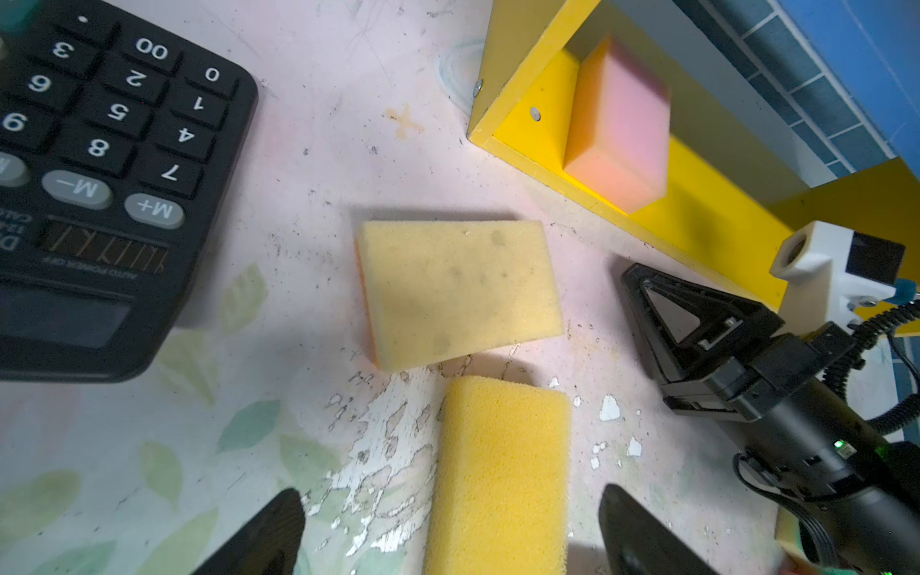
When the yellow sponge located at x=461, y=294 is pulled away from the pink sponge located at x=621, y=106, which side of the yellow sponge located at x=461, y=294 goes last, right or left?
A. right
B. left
A. right
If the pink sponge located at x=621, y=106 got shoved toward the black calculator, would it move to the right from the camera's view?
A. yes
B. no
B. no
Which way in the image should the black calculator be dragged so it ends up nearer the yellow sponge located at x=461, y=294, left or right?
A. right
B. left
A. right
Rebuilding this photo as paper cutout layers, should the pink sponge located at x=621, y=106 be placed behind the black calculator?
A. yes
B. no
A. yes
